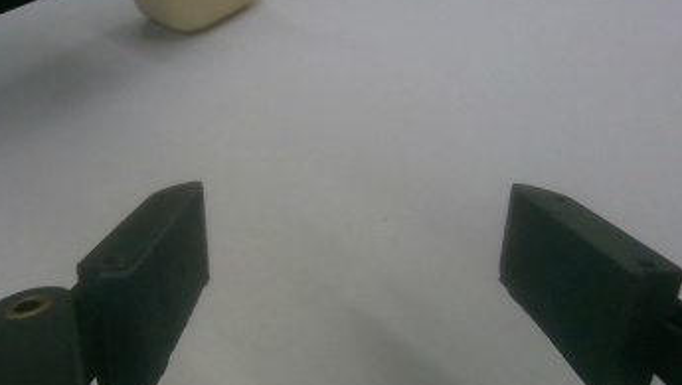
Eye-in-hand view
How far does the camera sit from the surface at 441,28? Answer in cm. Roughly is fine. about 29 centimeters
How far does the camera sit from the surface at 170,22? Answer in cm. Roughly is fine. about 31 centimeters
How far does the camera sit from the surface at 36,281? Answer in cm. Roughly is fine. about 18 centimeters
